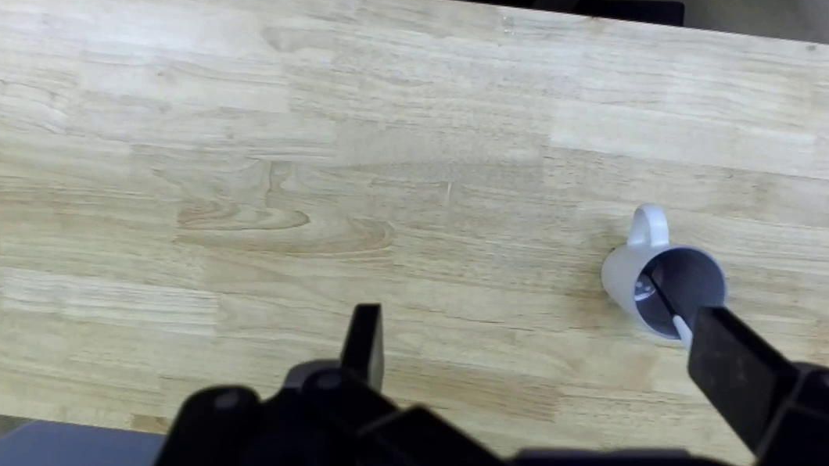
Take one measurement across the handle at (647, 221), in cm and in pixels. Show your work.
Real span ≈ 3.8 cm
Edges: (647, 204), (647, 245)
Apparent span = 245 - 204 = 41 px
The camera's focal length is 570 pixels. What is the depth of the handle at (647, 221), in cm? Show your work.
Depth = focal length · real span / apparent span = 570 · 3.8 / 41 = 52.8 cm
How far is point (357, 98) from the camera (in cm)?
61.5
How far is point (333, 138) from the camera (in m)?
0.620
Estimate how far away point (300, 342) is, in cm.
64.5
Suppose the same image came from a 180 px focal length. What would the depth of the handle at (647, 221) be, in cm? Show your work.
Depth = focal length · real span / apparent span = 180 · 3.8 / 41 = 16.7 cm
